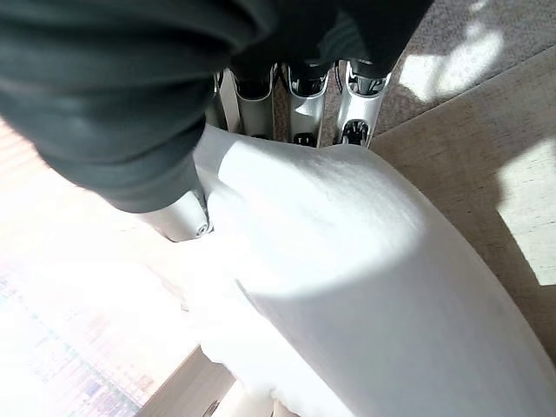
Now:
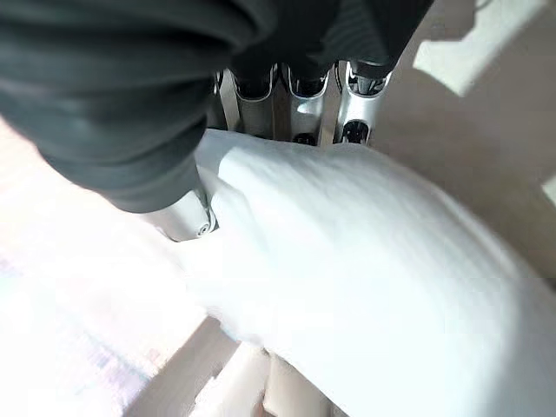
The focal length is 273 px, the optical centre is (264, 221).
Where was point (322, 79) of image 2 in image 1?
on the gripper
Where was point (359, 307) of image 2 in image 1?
out of view
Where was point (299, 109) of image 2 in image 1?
moved
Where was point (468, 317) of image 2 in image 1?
out of view
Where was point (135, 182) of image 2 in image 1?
on the gripper
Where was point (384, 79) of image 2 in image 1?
on the gripper
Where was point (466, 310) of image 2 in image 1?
out of view
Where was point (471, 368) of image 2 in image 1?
out of view
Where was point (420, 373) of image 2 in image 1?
out of view
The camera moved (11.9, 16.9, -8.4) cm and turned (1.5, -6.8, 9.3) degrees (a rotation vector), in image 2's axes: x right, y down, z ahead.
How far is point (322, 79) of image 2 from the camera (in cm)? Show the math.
Match in image 1: it moves with the camera, so can't triangulate
Estimated depth ≈ 9.8 cm
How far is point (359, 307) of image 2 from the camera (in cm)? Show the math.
Match in image 1: out of view, so can't triangulate
Estimated depth ≈ 8.1 cm
